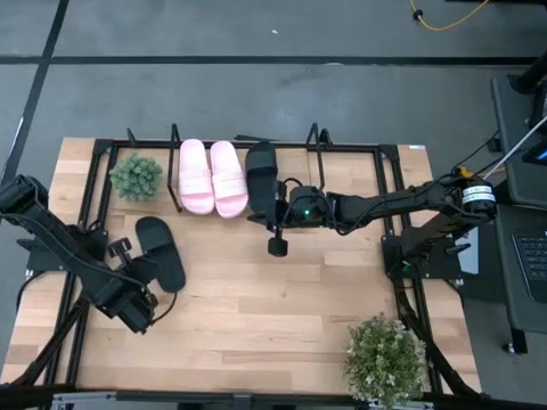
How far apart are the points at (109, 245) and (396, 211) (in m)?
0.640
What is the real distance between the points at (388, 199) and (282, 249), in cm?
26.9
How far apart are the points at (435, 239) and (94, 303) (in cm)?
76.2
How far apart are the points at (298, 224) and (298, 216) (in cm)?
2.1
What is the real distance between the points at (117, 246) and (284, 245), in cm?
39.7
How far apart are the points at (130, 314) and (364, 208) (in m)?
0.535
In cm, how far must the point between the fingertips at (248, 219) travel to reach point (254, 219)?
2.4
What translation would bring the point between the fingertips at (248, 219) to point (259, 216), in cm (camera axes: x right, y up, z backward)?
2.6, 0.6, 1.4
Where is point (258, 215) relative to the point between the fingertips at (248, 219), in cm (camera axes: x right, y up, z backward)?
2.3, 1.0, 2.4
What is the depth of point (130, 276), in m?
0.809
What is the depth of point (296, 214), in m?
0.859
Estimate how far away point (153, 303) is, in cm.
85.7
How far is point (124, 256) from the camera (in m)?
0.865
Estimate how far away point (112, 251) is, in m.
0.853
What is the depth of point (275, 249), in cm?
86.1
